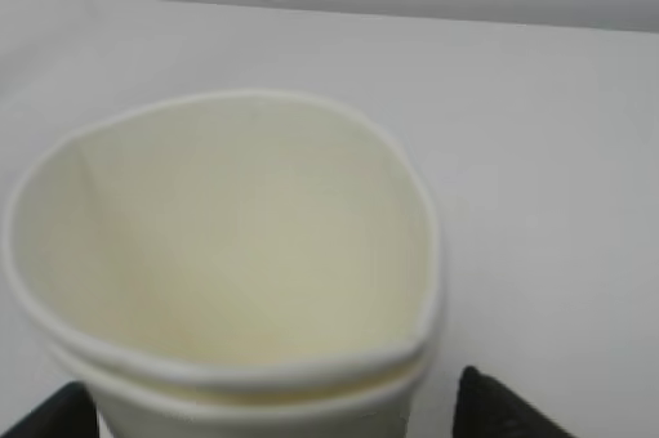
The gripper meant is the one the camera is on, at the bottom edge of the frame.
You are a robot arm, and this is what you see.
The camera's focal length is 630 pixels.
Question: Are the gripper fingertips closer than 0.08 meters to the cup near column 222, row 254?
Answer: Yes.

